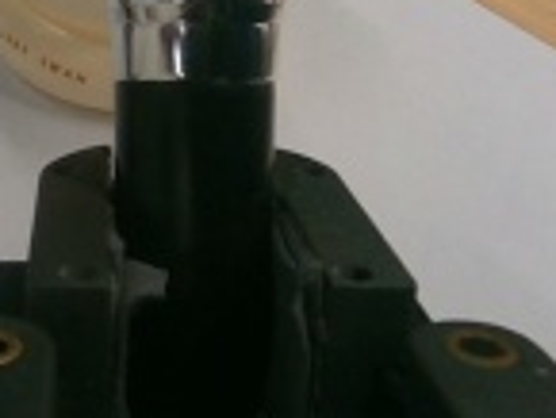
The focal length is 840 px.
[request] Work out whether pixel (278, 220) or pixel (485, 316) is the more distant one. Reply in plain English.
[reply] Pixel (485, 316), it's more distant.
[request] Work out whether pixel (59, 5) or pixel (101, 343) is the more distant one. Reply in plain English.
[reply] Pixel (59, 5), it's more distant.
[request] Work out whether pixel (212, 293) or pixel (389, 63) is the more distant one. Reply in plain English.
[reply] Pixel (389, 63), it's more distant.
